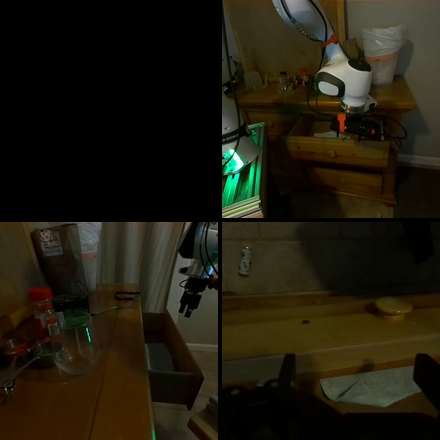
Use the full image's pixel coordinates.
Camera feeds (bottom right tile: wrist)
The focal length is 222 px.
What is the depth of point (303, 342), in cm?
23.9
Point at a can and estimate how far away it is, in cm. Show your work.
Location: (244, 261)
Endpoints: (244, 275), (246, 246)
Size in the image = √((246 - 244)² + (275 - 246)²) = 29 px
Physical size ≈ 10.6 cm
Distance = focal length · physical size / size in the image = 222 · 10.6 / 29 = 81.1 cm
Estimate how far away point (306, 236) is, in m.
0.835
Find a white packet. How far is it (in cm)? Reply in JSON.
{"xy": [376, 387], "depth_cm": 43.3}
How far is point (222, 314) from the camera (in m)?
0.298
